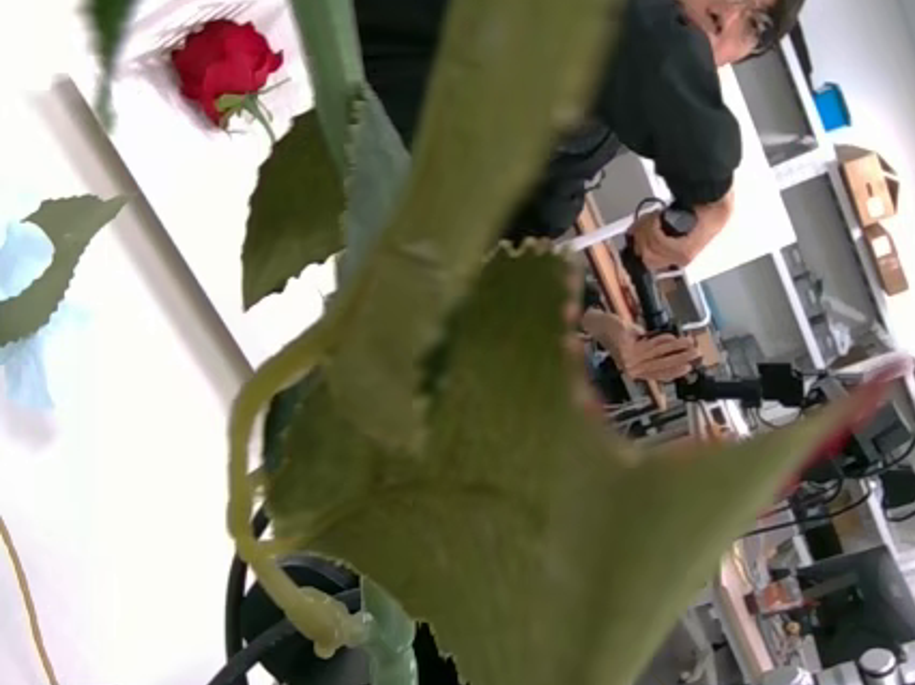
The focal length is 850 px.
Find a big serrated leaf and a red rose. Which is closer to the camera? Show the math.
Big serrated leaf: at (69, 226), depth ~ 38.7 cm
Red rose: at (209, 65), depth ~ 68.4 cm
Comparison: 38.7 < 68.4
Closer to the camera: big serrated leaf
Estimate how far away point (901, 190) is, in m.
5.007
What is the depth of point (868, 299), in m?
5.040
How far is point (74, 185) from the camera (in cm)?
54.8
